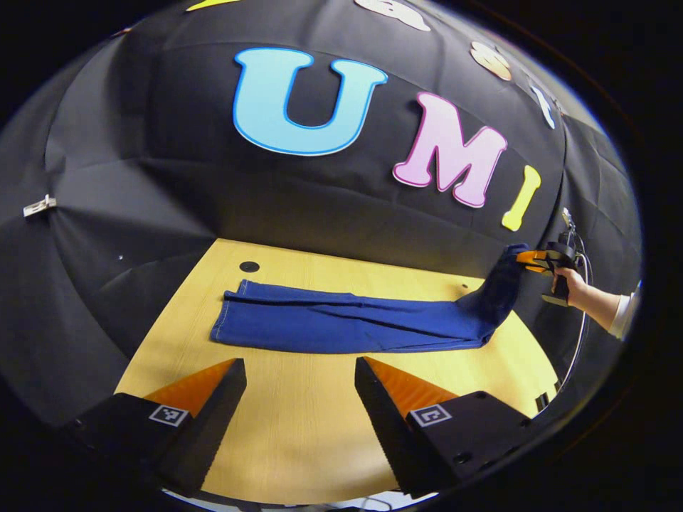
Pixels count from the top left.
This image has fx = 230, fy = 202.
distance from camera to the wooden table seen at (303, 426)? 224mm
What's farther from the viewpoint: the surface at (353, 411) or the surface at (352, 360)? The surface at (352, 360)
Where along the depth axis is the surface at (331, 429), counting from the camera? 228mm
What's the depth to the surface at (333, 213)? 566mm
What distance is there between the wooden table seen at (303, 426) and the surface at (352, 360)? 157mm
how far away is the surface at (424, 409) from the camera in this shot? 74mm
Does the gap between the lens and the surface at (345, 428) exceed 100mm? Yes
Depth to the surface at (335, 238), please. 618mm
